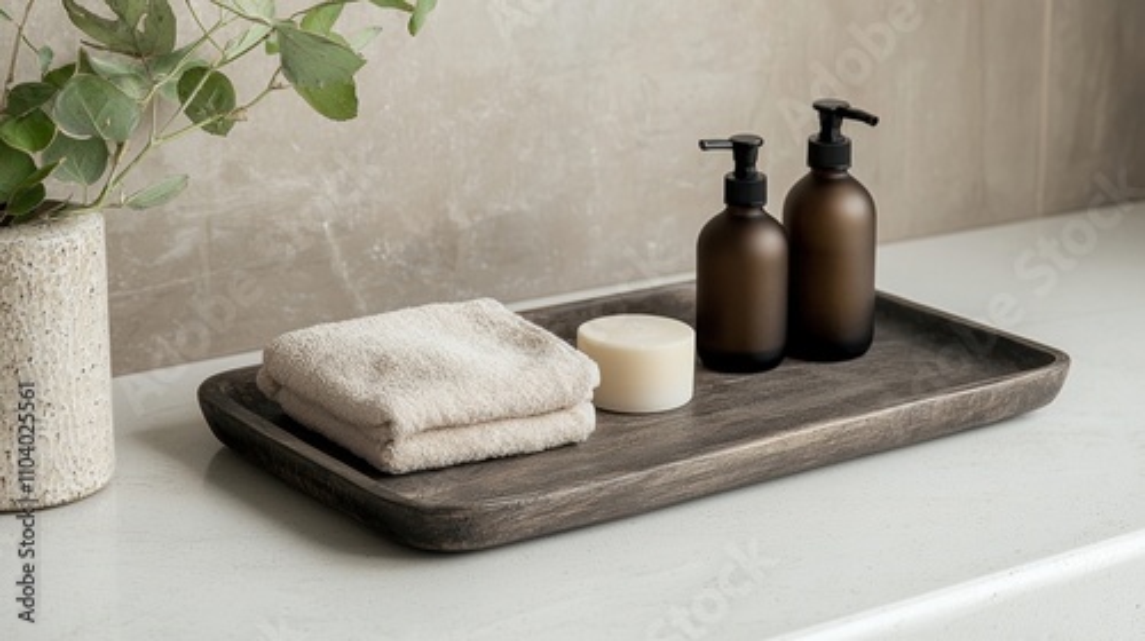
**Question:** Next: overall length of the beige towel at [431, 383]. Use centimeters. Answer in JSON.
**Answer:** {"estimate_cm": 20}

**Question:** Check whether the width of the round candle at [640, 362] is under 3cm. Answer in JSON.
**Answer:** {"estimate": false}

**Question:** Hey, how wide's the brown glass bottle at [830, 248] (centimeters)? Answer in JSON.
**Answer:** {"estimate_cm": 6}

